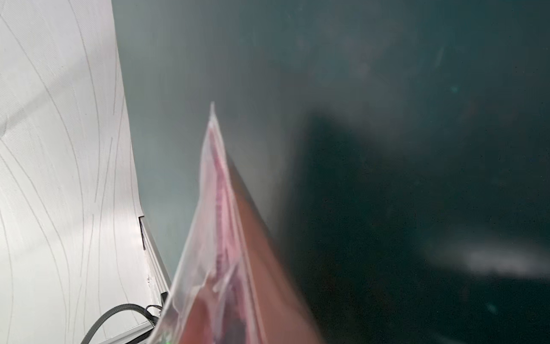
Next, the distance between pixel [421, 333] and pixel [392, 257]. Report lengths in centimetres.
1.9
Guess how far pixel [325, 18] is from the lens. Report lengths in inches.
3.4
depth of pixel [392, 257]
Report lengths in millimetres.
81
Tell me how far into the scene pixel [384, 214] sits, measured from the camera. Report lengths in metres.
0.081
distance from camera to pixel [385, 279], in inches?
3.3
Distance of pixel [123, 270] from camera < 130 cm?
Yes.
